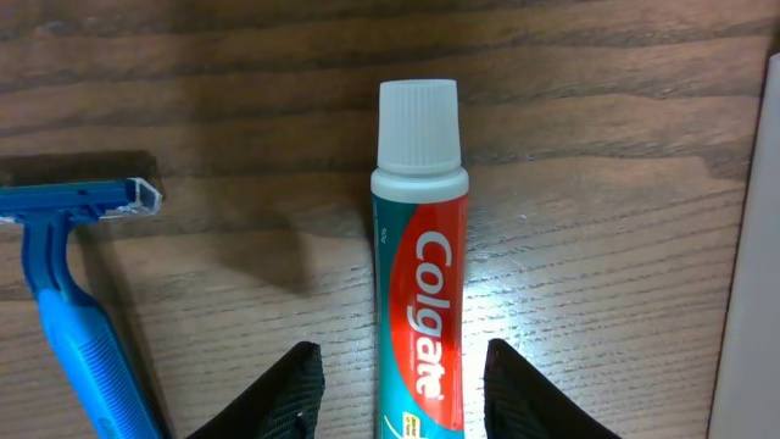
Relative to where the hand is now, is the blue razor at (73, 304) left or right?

left

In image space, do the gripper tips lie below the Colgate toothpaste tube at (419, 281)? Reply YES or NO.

YES

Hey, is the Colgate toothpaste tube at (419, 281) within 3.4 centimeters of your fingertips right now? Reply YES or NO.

YES

